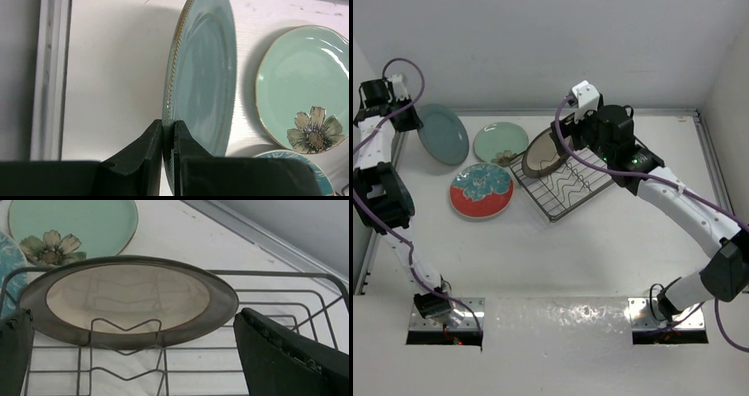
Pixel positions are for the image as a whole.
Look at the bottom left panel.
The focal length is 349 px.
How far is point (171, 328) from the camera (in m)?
0.419
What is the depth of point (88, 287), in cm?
34.2
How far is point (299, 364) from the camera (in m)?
0.090
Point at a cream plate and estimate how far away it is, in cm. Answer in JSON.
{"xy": [129, 300], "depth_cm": 37.9}
